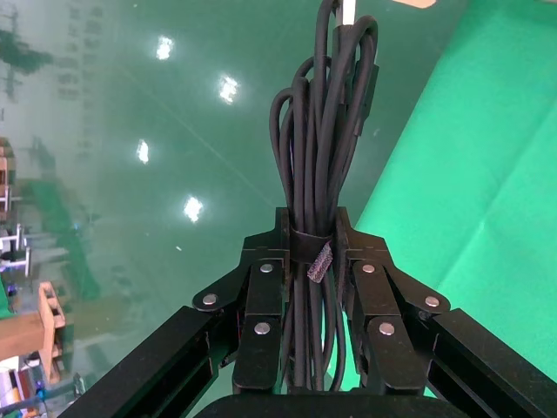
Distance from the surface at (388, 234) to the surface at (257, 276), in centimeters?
roughly 33.1 cm
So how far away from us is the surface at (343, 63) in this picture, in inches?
Its depth is about 5.3 in.
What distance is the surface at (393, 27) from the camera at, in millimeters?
387 mm from the camera.
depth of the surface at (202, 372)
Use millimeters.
100 mm or so.
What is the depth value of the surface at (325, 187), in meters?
I'd estimate 0.147 m.
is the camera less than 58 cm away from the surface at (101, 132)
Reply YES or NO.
NO
